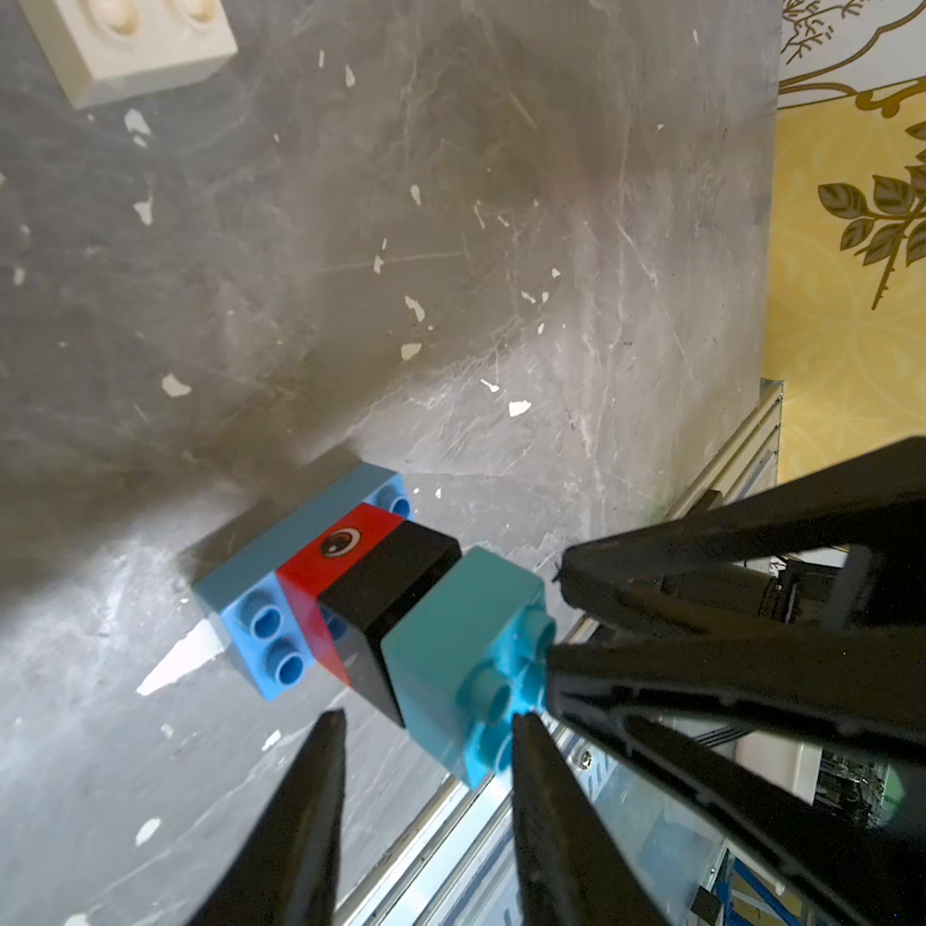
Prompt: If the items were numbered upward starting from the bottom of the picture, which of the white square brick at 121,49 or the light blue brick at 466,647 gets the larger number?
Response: The white square brick.

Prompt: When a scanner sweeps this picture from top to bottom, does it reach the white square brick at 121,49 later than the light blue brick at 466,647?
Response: No.

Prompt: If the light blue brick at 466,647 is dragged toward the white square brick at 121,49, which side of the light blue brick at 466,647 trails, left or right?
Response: Right.

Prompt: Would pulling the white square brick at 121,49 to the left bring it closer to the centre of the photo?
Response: No.

